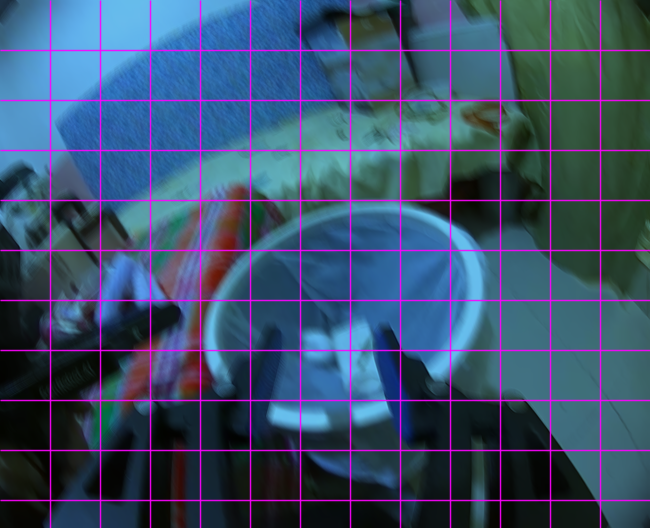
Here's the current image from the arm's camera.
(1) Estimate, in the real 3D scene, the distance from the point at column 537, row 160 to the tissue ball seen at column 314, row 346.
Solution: Approx. 919 mm
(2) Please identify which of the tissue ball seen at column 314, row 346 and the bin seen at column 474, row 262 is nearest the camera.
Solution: The bin
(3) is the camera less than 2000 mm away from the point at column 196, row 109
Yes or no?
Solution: Yes
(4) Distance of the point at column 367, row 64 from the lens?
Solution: Approx. 963 mm
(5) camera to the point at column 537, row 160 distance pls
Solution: Approx. 657 mm
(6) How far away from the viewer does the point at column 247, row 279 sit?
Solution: Approx. 283 mm
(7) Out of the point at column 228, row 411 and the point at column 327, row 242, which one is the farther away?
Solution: The point at column 327, row 242
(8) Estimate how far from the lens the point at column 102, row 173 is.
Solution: Approx. 1202 mm
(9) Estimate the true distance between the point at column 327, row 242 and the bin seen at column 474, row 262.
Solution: Approx. 179 mm
